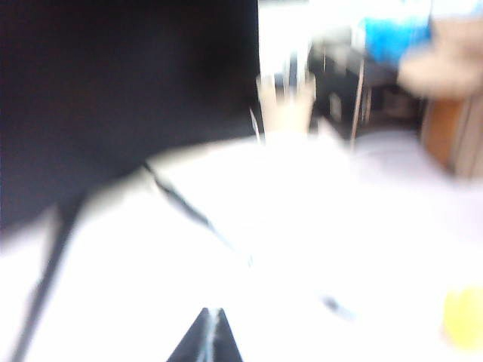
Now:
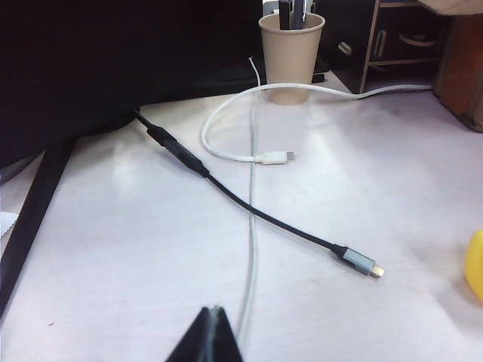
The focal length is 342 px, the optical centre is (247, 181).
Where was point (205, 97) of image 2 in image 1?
[209, 143]
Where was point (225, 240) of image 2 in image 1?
[222, 280]
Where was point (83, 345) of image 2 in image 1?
out of view
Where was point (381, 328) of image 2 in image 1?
out of view
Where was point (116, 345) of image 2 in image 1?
out of view
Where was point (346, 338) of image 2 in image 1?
out of view
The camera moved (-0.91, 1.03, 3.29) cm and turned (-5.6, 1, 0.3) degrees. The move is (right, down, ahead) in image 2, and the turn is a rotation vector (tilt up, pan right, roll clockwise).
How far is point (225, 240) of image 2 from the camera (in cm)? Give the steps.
Match in image 1: (222, 280)
Lens distortion: small
Corrected for the turn = (222, 280) rotated by (5.6, -1, -0.3) degrees = (217, 245)
Shift in x = 217 - 225 = -8 px, too small to triangulate
Estimated depth ≈ 26.8 cm
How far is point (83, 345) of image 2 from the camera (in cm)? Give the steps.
Match in image 1: out of view, so can't triangulate
Estimated depth ≈ 21.0 cm
